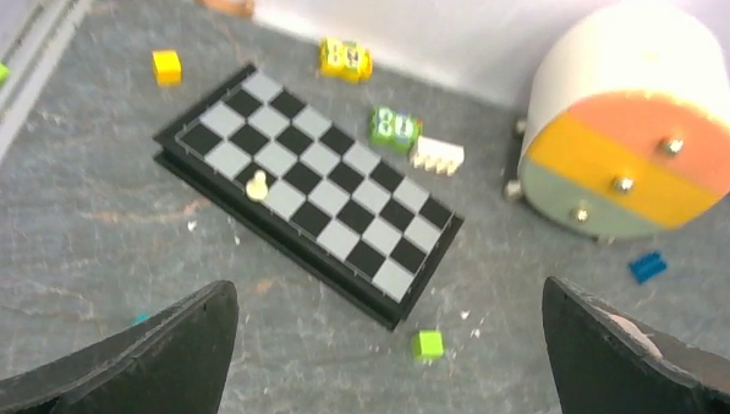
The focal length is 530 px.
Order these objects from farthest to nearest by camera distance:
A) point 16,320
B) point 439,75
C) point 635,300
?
1. point 439,75
2. point 635,300
3. point 16,320

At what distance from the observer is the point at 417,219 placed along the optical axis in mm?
601

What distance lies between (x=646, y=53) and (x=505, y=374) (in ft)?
1.260

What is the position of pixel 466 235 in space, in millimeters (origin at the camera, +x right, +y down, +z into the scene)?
(128, 36, 660)

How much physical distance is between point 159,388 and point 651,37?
2.100 feet

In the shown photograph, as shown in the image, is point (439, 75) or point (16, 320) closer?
point (16, 320)

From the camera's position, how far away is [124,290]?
1.641 ft

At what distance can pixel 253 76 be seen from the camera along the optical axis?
2.063 feet

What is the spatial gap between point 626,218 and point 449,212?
9.14 inches

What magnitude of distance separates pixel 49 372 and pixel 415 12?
70.7cm

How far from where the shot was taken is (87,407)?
7.7cm

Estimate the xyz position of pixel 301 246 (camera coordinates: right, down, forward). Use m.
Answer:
(-0.064, 0.041, 0.541)

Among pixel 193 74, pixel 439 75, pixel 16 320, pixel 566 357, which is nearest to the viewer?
pixel 566 357

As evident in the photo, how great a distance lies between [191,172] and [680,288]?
2.242 ft

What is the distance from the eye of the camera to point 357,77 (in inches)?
28.54

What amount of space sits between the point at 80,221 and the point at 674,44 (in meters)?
0.648

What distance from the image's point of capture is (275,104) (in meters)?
0.618

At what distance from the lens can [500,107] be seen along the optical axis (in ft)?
2.641

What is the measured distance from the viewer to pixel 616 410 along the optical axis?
9.6 centimetres

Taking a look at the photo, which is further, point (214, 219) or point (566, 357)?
point (214, 219)

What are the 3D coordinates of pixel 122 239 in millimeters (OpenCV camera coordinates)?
(-234, 32, 523)

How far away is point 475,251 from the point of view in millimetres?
653

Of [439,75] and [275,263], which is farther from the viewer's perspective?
[439,75]
